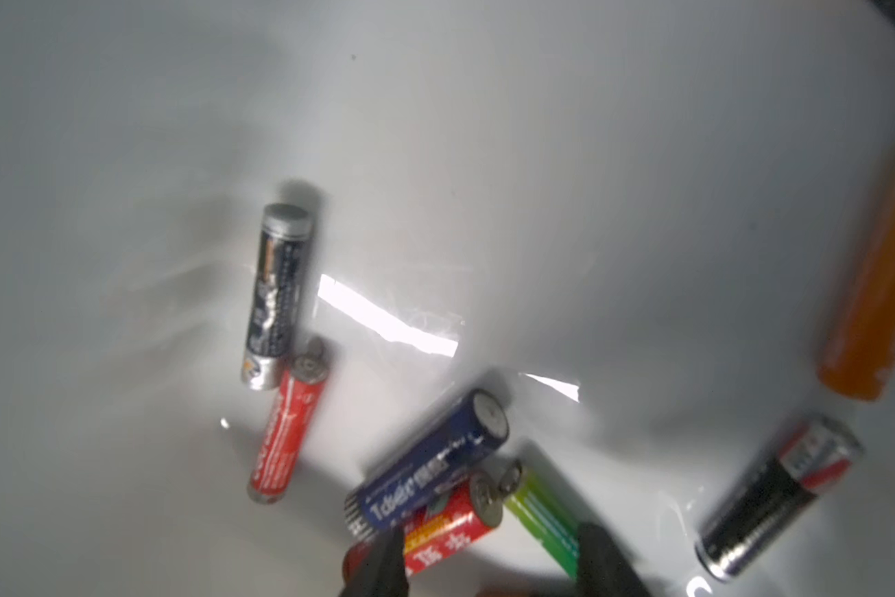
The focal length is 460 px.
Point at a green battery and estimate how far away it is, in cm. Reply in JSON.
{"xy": [549, 521], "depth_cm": 11.4}
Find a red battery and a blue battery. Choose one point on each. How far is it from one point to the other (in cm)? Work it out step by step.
Red battery: pixel (306, 375), depth ≈ 11.3 cm
Blue battery: pixel (434, 464), depth ≈ 11.0 cm
Gap in the image plane ≈ 3.7 cm
Depth gap = 11.3 - 11.0 = 0.3 cm
Distance = √(gap in the image plane² + depth gap²) = √(3.7² + 0.3²) = 3.7 cm
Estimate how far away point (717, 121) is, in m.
0.083
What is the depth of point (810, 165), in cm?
8.3
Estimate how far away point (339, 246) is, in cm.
10.7
